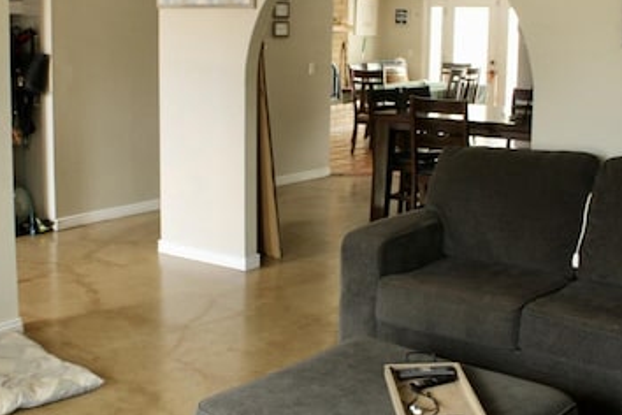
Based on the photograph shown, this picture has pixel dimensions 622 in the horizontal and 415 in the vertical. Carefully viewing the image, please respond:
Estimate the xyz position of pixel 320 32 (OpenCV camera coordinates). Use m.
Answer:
(0.09, -1.67, 8.76)

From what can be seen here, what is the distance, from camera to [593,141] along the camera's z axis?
13.9 feet

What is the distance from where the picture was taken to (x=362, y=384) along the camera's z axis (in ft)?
9.38

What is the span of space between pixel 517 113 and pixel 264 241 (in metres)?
2.00

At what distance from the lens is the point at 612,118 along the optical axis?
4.17 metres

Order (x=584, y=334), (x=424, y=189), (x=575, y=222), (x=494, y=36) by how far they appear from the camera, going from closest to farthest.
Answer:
(x=584, y=334), (x=575, y=222), (x=424, y=189), (x=494, y=36)

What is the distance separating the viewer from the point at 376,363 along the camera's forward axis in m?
3.05

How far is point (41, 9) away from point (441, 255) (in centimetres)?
371

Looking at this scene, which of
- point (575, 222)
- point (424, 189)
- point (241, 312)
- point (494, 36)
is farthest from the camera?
point (494, 36)

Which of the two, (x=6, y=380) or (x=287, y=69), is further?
(x=287, y=69)

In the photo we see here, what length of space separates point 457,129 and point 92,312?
2580mm

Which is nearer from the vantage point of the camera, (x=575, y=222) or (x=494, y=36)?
(x=575, y=222)

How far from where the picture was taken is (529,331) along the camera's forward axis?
3.50 metres

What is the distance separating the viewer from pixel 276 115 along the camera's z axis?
8.34 meters

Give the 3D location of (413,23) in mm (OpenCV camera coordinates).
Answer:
(1584, -2833, 14220)

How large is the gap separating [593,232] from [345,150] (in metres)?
6.77

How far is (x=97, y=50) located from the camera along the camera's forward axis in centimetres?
668

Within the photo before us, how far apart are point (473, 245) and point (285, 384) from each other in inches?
63.0

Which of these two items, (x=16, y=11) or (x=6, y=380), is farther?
(x=16, y=11)

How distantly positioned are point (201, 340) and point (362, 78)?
680 cm

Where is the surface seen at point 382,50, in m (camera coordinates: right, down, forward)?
(1.12, -2.48, 14.51)

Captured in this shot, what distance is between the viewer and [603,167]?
156 inches

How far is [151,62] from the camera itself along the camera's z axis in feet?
23.2
